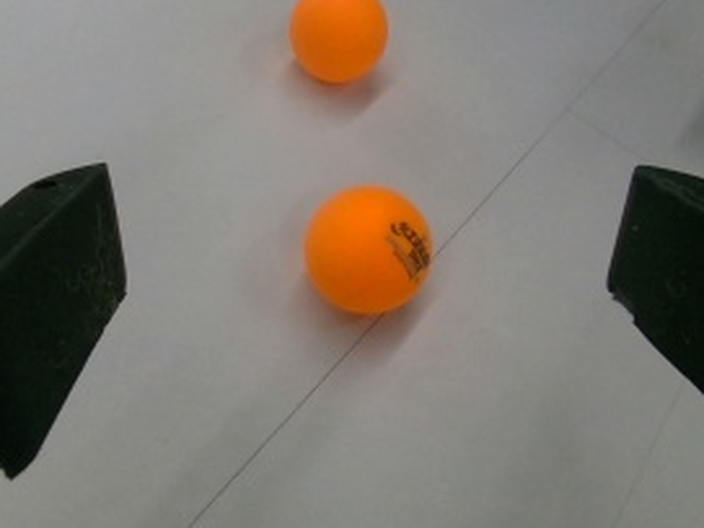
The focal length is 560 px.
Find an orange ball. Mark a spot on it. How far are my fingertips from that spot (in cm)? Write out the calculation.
Where the fingertips would meet: at (355, 216), depth ≈ 10.8 cm
Orange ball: at (366, 244), depth ≈ 16.0 cm
Forward = object depth - fingertip depth = 16.0 - 10.8 = 5.2 cm
Right of the fingertips ≈ 0.5 cm
Down from the fingertips ≈ 0.6 cm
Straight-line distance = √(forward² + right² + down²) = √(5.2² + 0.5² + 0.6²) = 5.3 cm
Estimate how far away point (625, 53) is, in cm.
28.2
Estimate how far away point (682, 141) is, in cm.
25.4
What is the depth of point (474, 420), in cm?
17.6
